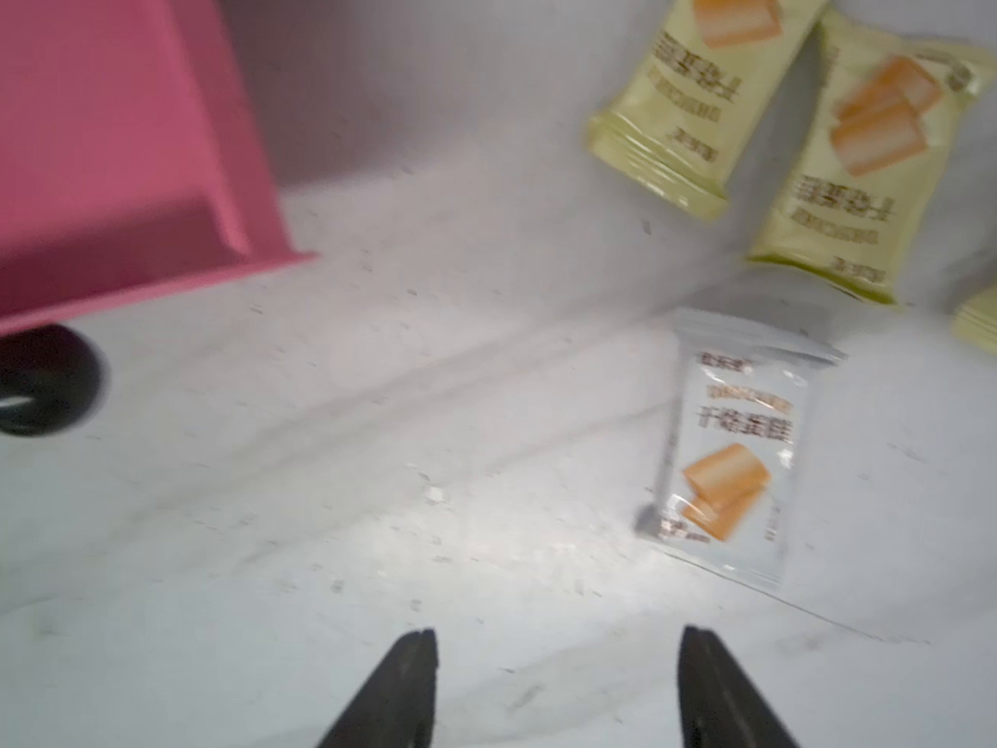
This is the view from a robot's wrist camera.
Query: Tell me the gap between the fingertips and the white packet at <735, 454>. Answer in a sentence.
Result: The distance separating the white packet at <735, 454> from the fingertips is 0.114 meters.
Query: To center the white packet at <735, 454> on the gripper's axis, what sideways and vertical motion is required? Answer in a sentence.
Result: The gripper should go 0.061 meters to the right and 0.024 meters down.
